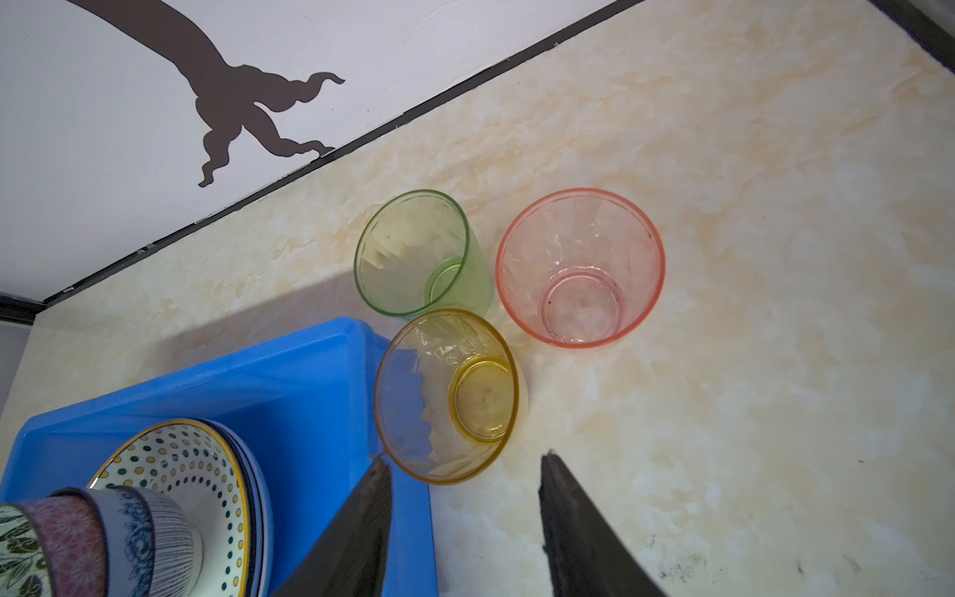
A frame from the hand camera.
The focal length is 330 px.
**In a list sorted by decreasing x-coordinate, would an object exactly at the image centre come before or after the dotted plate at (180,461)?
A: after
B: before**
B

**If this photo were printed as a transparency, would the blue bin at (293,415) appear on the left or right when viewed face-down?
A: right
B: left**
A

